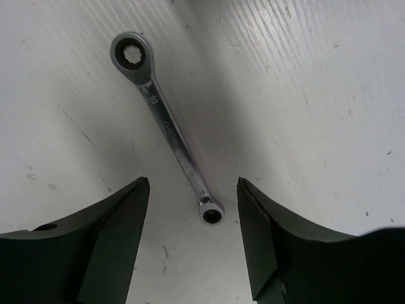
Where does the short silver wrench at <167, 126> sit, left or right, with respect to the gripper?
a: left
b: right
a: left
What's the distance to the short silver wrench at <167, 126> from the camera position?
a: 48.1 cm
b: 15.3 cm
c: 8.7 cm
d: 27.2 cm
b: 15.3 cm
